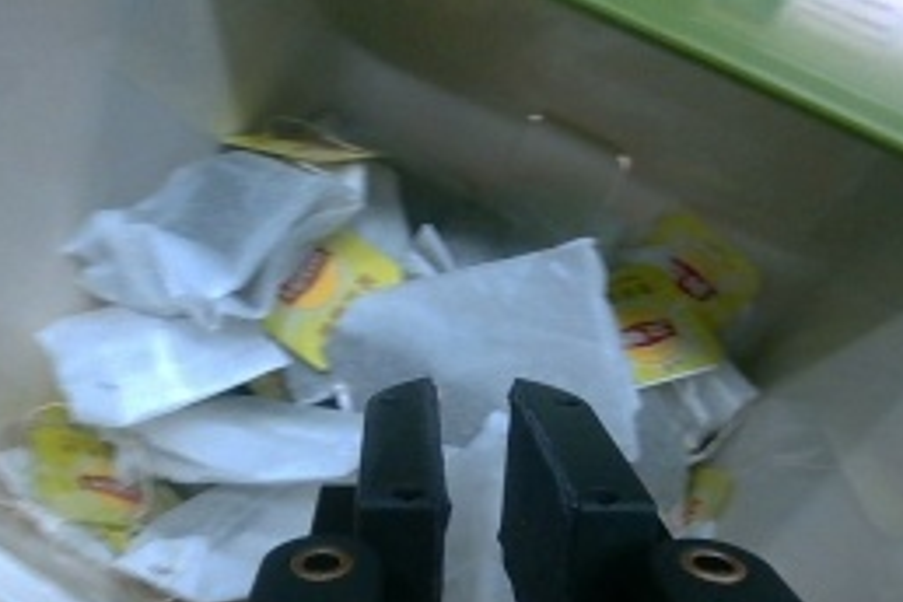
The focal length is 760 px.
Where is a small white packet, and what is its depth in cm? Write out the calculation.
Pixel: (141, 365)
Edge pixels: (58, 384), (244, 322)
Span in the image = sqrt((244 - 58)^2 + (384 - 322)^2) = 196 px
Actual span ≈ 3.5 cm
Distance = focal length * actual span / span in the image = 760 * 3.5 / 196 = 13.6 cm
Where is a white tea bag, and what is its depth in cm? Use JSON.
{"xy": [481, 327], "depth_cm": 14.6}
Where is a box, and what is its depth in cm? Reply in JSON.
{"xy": [15, 106], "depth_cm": 11.1}
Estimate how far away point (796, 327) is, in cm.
16.5
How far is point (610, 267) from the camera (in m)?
0.183
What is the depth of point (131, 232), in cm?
13.1
